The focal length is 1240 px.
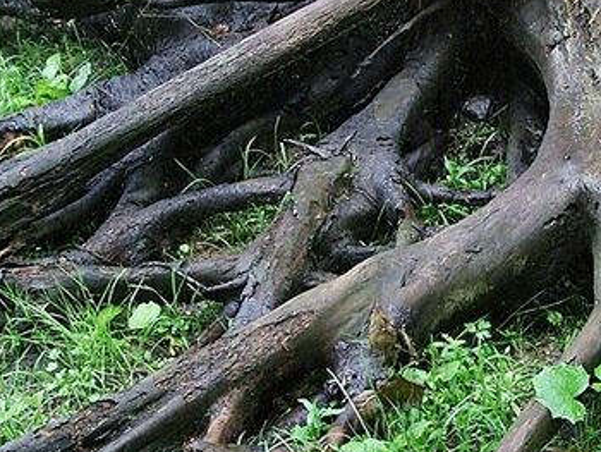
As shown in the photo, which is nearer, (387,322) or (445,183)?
(387,322)

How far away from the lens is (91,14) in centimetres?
513

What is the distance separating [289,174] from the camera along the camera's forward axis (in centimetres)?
433

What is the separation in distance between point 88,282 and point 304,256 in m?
0.72

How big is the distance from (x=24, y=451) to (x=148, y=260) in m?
1.05

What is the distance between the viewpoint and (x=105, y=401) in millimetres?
3465

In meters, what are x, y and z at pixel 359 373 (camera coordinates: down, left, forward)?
(0.42, -0.17, 3.55)

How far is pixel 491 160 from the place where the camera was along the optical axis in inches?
179

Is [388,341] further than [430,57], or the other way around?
[430,57]

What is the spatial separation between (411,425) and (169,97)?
4.87ft

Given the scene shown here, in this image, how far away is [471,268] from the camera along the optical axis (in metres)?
3.72

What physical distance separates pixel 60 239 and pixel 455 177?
4.63 feet

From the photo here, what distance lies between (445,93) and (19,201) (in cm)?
159

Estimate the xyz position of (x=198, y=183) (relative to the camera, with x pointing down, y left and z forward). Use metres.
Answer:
(-0.16, 0.37, 4.55)

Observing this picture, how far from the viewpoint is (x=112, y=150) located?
13.9ft

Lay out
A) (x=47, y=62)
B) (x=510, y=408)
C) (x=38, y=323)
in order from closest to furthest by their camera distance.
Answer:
(x=510, y=408), (x=38, y=323), (x=47, y=62)

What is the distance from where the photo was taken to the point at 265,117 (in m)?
4.64

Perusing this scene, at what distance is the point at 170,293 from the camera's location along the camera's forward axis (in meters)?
4.11

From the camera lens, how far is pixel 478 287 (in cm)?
372

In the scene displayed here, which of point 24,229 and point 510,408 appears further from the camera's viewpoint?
point 24,229

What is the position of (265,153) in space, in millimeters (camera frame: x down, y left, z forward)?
(-268, 129, 4641)

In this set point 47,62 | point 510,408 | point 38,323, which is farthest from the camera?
point 47,62

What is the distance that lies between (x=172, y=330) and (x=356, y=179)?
2.66ft
